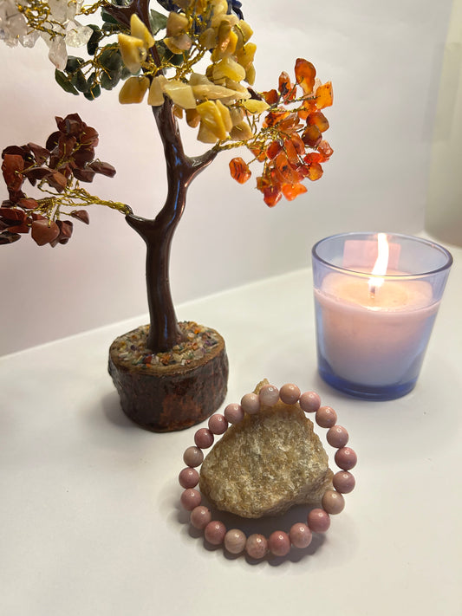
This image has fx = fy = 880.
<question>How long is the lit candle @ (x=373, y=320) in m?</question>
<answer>0.080</answer>
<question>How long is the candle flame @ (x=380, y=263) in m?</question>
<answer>0.032</answer>
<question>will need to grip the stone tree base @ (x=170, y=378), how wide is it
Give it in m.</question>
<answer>0.053</answer>
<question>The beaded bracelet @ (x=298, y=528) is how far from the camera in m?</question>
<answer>0.343</answer>
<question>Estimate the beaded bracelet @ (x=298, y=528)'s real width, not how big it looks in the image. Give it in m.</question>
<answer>0.073</answer>
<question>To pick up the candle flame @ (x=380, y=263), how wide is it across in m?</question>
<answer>0.006</answer>
